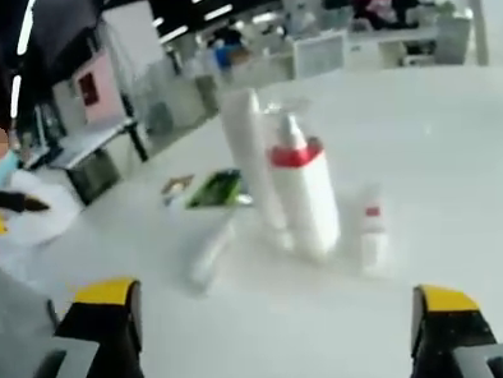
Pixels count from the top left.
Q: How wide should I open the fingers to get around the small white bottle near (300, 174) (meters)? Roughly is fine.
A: 0.05
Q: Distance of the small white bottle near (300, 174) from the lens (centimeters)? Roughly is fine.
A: 22
